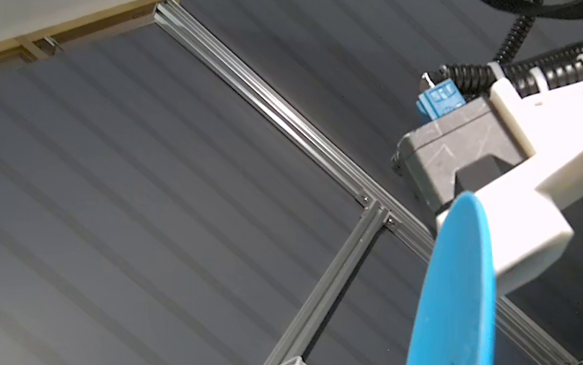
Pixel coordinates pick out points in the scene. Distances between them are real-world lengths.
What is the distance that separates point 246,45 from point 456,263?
83.4cm

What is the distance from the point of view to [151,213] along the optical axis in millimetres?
701

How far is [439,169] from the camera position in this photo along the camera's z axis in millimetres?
128

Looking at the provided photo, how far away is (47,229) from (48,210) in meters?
0.02

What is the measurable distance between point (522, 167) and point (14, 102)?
0.72 metres

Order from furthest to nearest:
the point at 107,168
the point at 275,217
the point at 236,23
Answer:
the point at 236,23 > the point at 275,217 > the point at 107,168

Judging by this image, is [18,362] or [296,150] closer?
[18,362]

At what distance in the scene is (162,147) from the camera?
2.528ft

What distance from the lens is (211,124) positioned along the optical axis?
33.01 inches

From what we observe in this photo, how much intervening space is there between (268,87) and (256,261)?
12.32 inches

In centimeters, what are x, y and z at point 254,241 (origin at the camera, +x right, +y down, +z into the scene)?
(-4.5, 7.9, 74.8)

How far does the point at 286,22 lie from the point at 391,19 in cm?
18.6

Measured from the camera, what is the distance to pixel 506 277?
0.370ft

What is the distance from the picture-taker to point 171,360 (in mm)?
608

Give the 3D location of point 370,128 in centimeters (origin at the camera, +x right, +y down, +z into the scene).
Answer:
(14.1, -8.7, 83.3)

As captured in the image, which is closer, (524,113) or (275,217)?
(524,113)

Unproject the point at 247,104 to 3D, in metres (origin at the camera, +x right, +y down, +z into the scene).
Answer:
(-0.065, -0.128, 0.902)

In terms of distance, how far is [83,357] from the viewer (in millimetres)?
576

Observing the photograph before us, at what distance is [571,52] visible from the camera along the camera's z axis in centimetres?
14.5

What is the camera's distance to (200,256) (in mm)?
698

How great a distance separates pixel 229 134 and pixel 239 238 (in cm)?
18.2

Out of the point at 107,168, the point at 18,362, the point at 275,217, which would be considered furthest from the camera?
the point at 275,217
